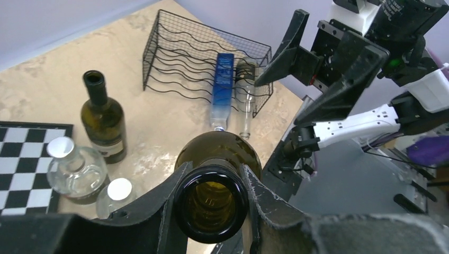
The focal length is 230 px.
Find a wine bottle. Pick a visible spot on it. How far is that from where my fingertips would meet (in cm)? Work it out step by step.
Where the fingertips would meet: pixel (215, 166), depth ≈ 14.8 cm
Wine bottle: pixel (101, 110), depth ≈ 39.5 cm
Forward = object depth - fingertip depth = 39.5 - 14.8 = 24.7 cm
Right of the fingertips ≈ -21.2 cm
Down from the fingertips ≈ -5.6 cm
Distance = √(forward² + right² + down²) = √(24.7² + (-21.2)² + (-5.6)²) = 33.0 cm
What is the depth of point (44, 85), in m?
0.599
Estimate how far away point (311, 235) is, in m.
0.032
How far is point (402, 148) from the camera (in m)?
0.949
